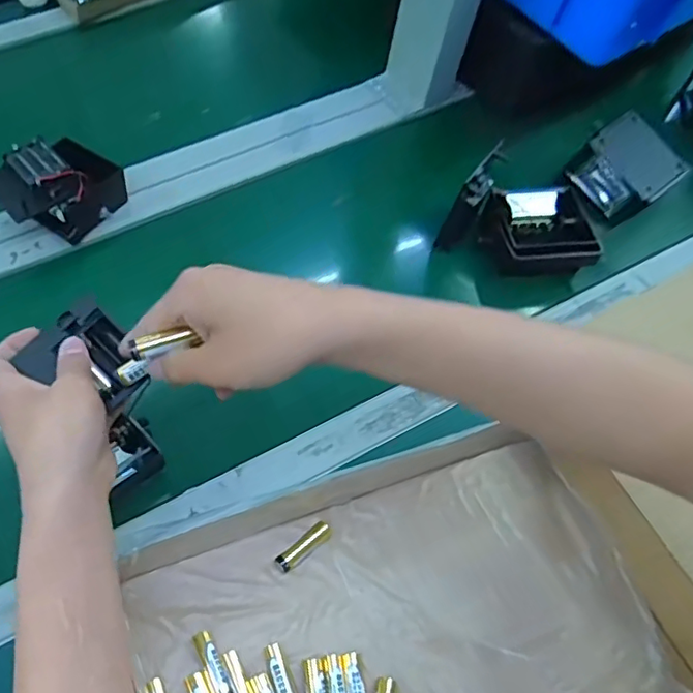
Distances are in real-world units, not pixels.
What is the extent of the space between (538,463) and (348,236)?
62.3 centimetres

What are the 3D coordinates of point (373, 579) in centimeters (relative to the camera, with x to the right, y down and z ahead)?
(2.1, 18.0, 43.9)

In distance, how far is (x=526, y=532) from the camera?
0.48 meters

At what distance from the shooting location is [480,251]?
2.235 ft

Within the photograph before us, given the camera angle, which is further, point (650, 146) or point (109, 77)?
point (109, 77)

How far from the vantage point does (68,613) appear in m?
0.29

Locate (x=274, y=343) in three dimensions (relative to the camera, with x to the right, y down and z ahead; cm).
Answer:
(-4.3, 0.1, 34.7)

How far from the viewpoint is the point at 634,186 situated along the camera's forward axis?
711mm

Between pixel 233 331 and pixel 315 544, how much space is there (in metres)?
0.19

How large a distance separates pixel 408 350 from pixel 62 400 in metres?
0.21

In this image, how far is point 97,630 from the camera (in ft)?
0.98

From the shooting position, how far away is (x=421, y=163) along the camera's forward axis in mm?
961

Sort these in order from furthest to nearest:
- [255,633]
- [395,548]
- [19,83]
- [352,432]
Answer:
[19,83] > [352,432] > [395,548] > [255,633]

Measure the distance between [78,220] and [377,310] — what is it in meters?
0.41

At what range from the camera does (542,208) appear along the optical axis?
0.70m

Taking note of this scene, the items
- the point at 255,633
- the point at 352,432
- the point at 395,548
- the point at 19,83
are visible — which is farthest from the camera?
the point at 19,83

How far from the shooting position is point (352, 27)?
3.829 ft

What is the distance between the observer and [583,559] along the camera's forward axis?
0.48 metres

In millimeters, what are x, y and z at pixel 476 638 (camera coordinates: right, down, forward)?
(94, 216, 425)

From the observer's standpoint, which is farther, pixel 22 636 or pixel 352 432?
pixel 352 432

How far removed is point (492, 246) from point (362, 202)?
1.262ft

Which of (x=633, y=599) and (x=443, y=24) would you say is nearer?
(x=633, y=599)

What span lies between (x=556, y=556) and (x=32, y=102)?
88.5 centimetres
